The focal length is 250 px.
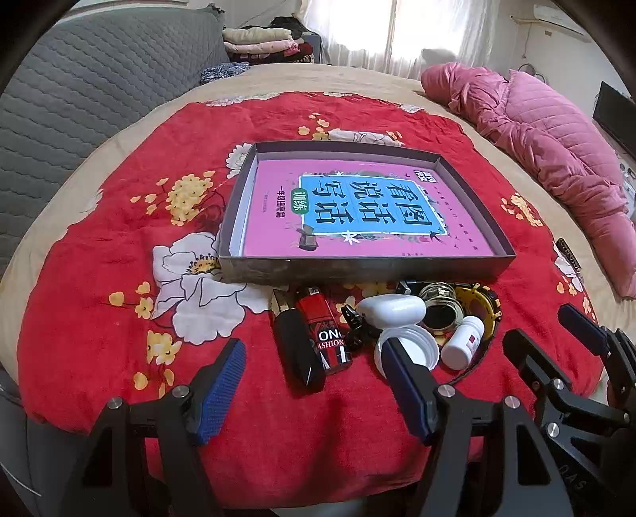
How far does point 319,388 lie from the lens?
0.158 m

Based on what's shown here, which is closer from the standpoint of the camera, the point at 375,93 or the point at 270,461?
the point at 270,461

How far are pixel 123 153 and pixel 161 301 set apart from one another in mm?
470

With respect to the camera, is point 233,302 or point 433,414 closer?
point 433,414

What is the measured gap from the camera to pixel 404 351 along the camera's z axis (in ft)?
0.332

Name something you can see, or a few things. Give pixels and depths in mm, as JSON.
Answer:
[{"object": "red lighter", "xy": [324, 330], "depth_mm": 181}, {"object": "blue title panel", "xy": [358, 207], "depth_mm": 268}, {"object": "shallow grey cardboard tray", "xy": [358, 267], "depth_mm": 196}]

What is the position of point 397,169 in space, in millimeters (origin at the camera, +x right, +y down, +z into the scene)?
(128, -169, 337)

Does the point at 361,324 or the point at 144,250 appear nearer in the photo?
the point at 361,324

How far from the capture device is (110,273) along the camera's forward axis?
0.624 feet

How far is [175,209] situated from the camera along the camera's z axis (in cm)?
26.7

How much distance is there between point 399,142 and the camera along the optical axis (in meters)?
0.383

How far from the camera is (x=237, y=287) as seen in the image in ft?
0.641

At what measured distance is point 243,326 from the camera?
18.2 cm

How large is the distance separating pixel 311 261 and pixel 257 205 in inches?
4.74

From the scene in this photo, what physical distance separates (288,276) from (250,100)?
1.932 feet

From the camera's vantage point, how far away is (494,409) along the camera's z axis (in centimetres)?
6.2

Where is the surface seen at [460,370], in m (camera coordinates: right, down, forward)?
(0.121, 0.077, 0.167)

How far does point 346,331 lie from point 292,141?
277 mm
